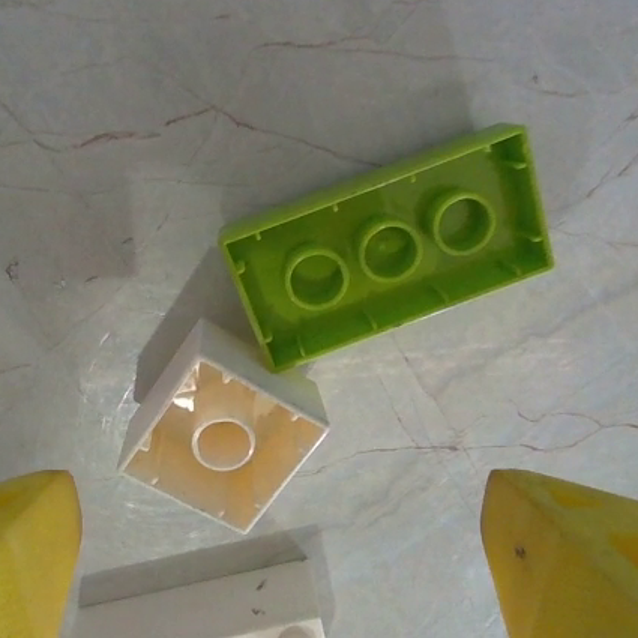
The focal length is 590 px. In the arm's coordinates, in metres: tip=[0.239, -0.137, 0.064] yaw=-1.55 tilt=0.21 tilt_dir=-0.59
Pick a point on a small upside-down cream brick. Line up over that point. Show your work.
Small upside-down cream brick: at (225, 443)
Spot straight below the gripper: (262, 417)
Error right in the image ≈ -0.007 m
Error up in the image ≈ -0.006 m
Image right, in the arm's axes = (cos(yaw), sin(yaw)) = (cos(-1.55), sin(-1.55)) = (0.021, -1.000)
Image up, in the arm's axes = (-sin(yaw), cos(yaw)) = (1.000, 0.021)
Move = error right × image right + error up × image up = -0.007 × (0.021, -1.000) + (-0.006) × (1.000, 0.021) = (-0.006, 0.007) m
Goal = tip + move = (0.239, -0.137) + (-0.006, 0.007) = (0.233, -0.130) m
Length of the move = √((-0.006)² + 0.007²) = 0.009 m
Lined up already (within 0.02 m)? 0.009 < 0.02, so yes
